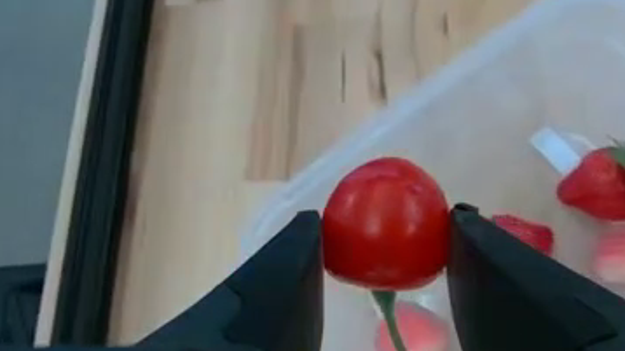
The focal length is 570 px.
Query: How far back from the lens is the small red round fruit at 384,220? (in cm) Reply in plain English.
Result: The camera sees the small red round fruit at 384,220 at a depth of 10.0 centimeters.
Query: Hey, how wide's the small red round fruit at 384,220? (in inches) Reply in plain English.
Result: To fit around the small red round fruit at 384,220, the fingers should spread 0.9 inches.
